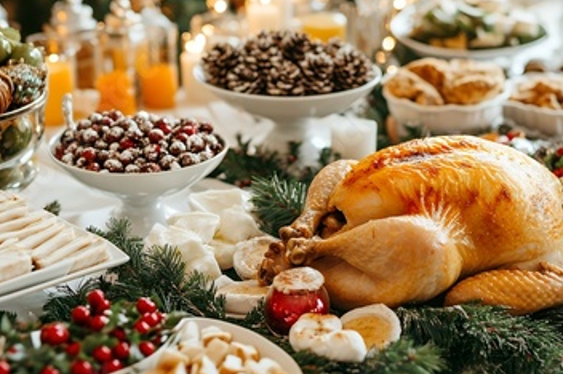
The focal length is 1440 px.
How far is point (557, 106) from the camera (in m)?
2.256
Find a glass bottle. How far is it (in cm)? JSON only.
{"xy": [120, 58], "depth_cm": 244.0}
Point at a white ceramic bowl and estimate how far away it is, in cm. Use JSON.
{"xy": [291, 101], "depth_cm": 206.8}
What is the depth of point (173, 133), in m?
1.919
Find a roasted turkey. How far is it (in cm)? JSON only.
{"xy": [435, 229], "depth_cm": 166.8}
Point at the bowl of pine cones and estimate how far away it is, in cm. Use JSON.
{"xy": [287, 75], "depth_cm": 209.0}
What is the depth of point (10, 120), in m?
1.844
